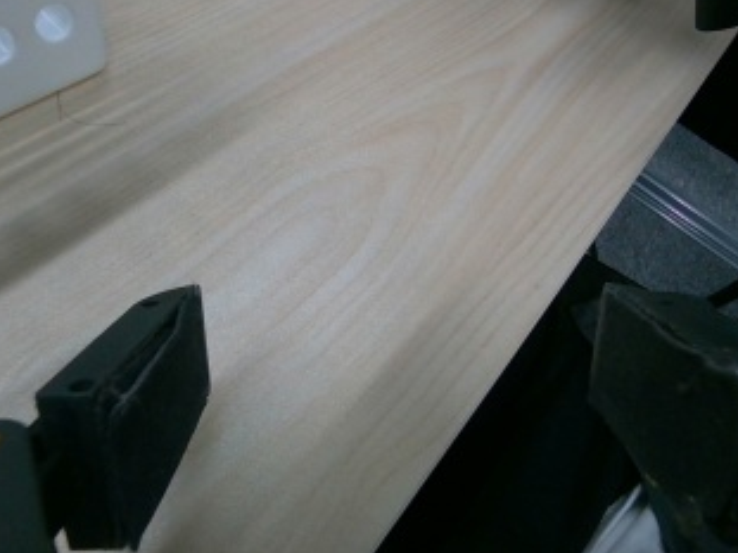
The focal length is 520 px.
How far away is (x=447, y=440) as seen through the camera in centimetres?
12.1

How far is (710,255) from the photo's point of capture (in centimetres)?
127.4

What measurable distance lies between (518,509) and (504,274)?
0.105m

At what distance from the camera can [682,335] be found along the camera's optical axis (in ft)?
0.236

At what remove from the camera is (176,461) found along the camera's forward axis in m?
0.079

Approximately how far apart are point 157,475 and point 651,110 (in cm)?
21.6

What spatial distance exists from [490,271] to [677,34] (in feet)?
0.589

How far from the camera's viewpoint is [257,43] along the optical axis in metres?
0.170

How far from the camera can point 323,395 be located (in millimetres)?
119

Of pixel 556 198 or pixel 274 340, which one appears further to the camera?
pixel 556 198

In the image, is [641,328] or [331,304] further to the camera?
[331,304]

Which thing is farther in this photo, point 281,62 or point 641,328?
point 281,62

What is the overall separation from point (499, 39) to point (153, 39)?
0.423 feet

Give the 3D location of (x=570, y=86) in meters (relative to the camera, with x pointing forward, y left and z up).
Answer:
(0.200, -0.078, 0.074)

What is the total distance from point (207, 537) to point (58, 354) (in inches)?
1.98

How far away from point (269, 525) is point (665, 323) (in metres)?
0.082

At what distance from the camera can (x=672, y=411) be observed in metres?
0.073

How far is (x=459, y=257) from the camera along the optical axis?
5.82 inches

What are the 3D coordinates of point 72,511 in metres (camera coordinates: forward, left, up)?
(0.063, 0.037, -0.029)

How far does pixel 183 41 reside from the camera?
0.534 feet

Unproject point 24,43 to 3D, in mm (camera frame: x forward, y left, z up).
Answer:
(122, 83, 56)

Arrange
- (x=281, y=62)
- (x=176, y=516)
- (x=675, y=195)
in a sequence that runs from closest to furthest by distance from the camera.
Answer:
1. (x=176, y=516)
2. (x=281, y=62)
3. (x=675, y=195)

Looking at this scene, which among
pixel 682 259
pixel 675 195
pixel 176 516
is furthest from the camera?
pixel 675 195
